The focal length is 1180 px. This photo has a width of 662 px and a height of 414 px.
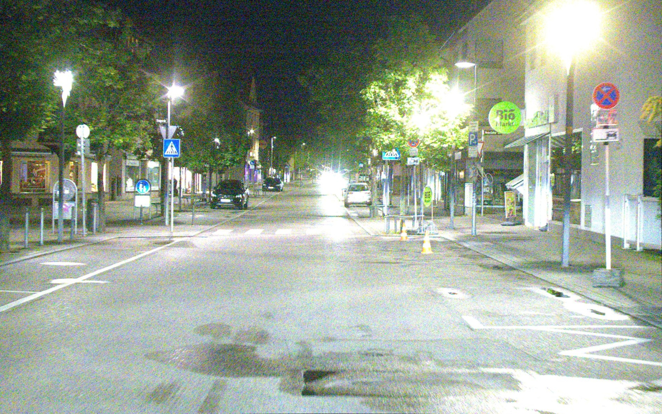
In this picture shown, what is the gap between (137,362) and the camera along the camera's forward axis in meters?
10.7

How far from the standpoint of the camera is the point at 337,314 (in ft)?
47.2

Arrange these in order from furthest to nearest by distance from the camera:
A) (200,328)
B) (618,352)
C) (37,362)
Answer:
(200,328)
(618,352)
(37,362)

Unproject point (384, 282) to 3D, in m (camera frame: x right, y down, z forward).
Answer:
(0.91, 1.29, 19.38)

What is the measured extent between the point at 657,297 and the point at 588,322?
285 centimetres

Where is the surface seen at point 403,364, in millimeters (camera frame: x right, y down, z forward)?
(657, 1417, 10455)

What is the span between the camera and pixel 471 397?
8.80m

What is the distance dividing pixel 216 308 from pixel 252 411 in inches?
280

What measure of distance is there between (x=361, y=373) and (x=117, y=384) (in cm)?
204

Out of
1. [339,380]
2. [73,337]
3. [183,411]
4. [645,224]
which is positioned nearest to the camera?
[183,411]

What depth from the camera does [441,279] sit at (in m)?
19.8

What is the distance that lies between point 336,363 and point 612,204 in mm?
20269

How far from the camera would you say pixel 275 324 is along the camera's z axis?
535 inches

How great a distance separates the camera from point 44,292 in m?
17.1

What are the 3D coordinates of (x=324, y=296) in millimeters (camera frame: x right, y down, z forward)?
(-59, 1323, 16739)

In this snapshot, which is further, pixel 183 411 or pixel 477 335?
pixel 477 335

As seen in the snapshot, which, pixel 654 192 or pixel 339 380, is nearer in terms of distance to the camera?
pixel 339 380

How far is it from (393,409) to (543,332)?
4.83 m

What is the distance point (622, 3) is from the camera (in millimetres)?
29012

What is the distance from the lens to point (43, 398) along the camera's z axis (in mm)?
8692

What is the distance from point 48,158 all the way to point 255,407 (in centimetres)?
5949

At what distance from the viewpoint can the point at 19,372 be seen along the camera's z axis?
32.3ft

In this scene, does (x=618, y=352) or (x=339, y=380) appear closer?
(x=339, y=380)
